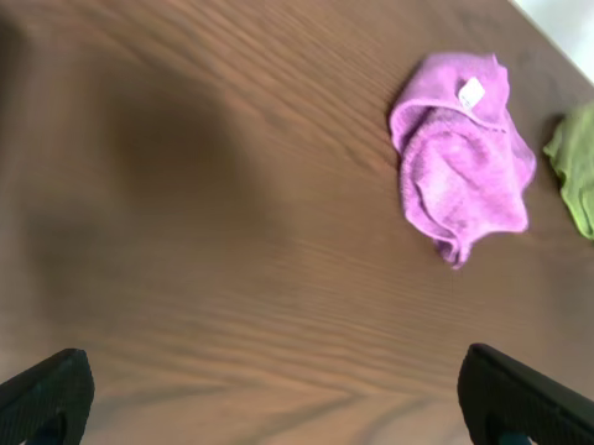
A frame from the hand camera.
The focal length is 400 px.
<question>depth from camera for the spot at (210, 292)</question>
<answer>Depth: 245 millimeters.</answer>
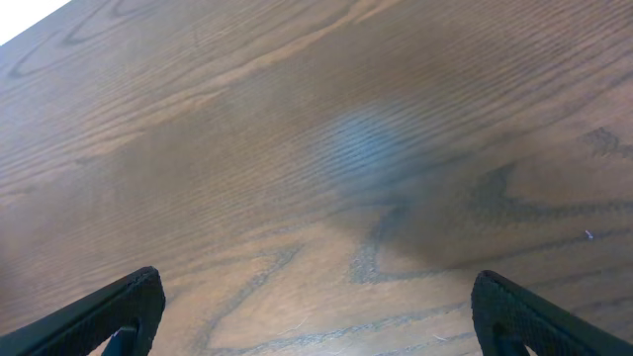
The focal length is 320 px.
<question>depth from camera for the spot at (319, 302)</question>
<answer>Depth: 222 millimeters.</answer>
